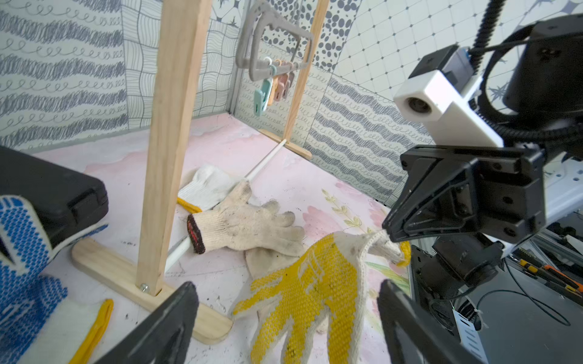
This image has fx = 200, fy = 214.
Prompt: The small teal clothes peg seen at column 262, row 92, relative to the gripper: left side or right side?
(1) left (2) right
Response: (1) left

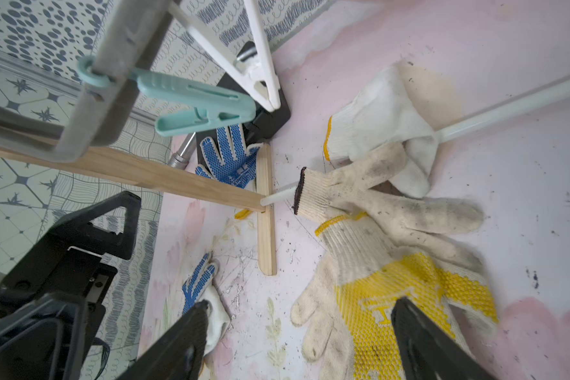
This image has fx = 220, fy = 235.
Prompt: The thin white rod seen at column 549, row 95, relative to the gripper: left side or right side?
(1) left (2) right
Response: (2) right

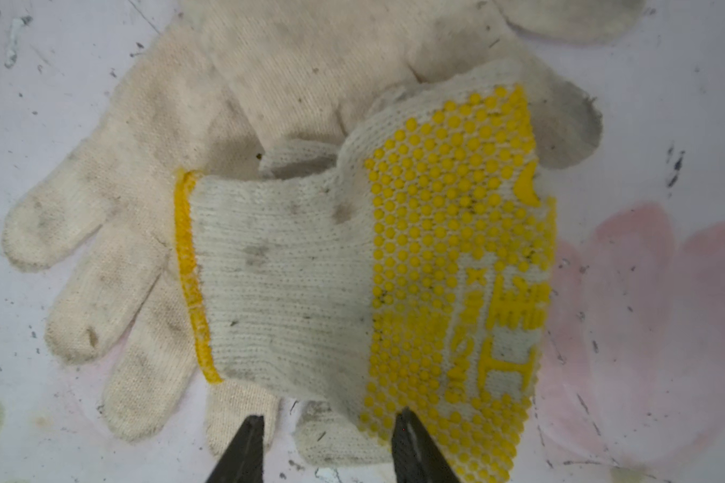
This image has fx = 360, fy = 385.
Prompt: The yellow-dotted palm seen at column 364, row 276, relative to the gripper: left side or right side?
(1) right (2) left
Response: (1) right

